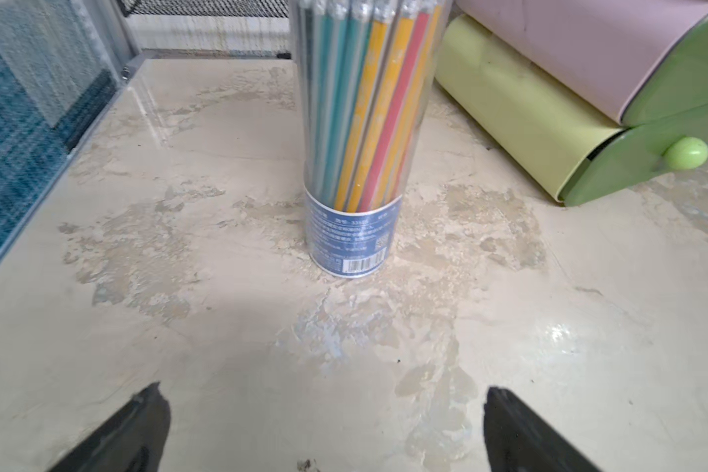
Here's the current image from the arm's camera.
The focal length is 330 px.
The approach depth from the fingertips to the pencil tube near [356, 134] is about 9.3 cm.
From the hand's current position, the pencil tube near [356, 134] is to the right.
